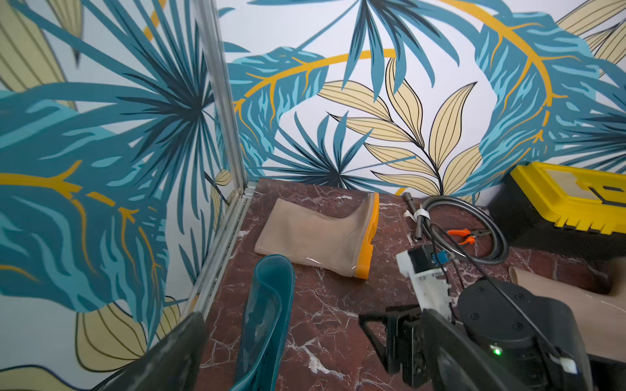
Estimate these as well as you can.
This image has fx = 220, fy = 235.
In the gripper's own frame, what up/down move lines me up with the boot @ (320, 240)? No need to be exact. down by 10 inches
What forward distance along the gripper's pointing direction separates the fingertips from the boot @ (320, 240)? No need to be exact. 15 inches
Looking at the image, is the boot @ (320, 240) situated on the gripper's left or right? right
